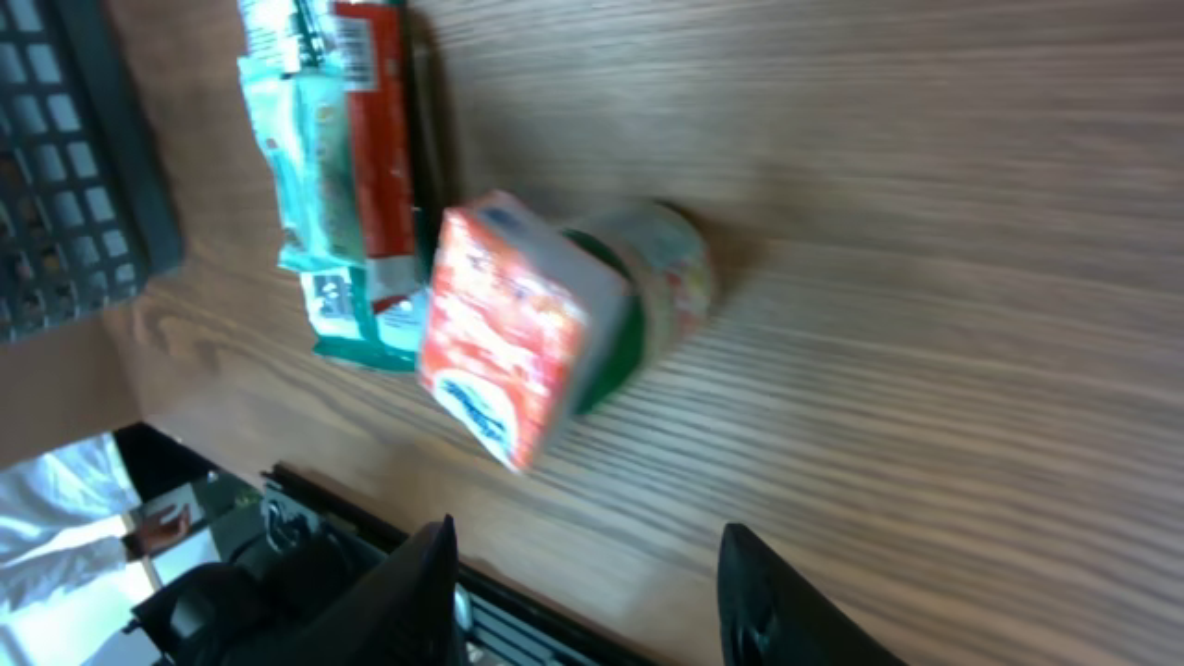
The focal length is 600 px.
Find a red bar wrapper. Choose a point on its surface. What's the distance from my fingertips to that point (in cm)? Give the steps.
Where the fingertips would meet: at (584, 552), depth ≈ 9.5 cm
Red bar wrapper: at (396, 239), depth ≈ 31.8 cm
Forward = object depth - fingertip depth = 31.8 - 9.5 = 22.3 cm
Right of the fingertips ≈ -10.0 cm
Down from the fingertips ≈ -8.4 cm
Total distance = √(forward² + right² + down²) = √(22.3² + (-10.0)² + (-8.4)²) = 25.8 cm
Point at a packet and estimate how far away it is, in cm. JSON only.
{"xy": [528, 302], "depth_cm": 16.2}
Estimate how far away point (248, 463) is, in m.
0.665
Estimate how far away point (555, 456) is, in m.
0.352
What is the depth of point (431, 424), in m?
0.417
